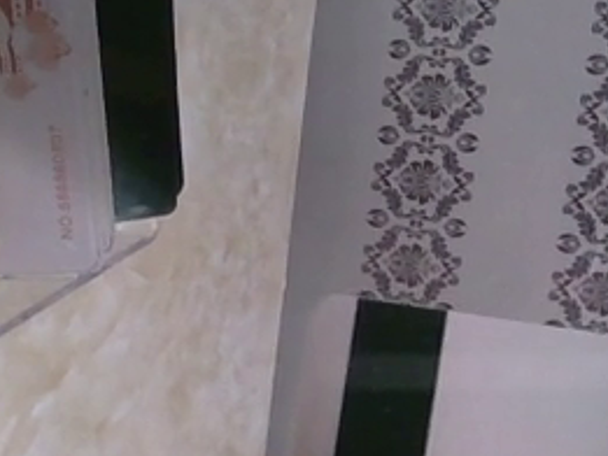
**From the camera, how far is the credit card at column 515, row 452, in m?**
about 0.101 m

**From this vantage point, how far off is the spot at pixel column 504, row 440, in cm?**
about 9.9 cm

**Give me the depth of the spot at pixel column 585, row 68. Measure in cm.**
about 62.0 cm

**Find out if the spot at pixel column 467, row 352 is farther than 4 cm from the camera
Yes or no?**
yes

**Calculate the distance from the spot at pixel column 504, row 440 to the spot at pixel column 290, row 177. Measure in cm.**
about 49.7 cm

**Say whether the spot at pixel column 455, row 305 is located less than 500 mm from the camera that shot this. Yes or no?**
no

